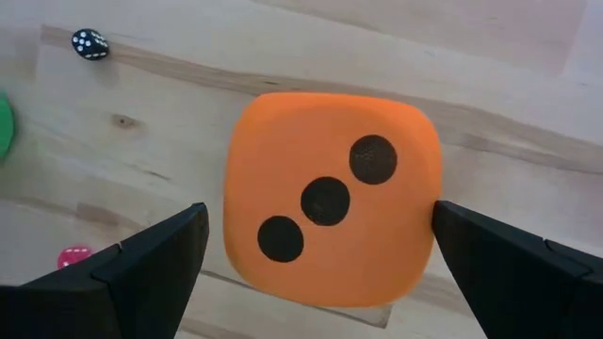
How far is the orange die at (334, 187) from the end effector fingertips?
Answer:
1 cm
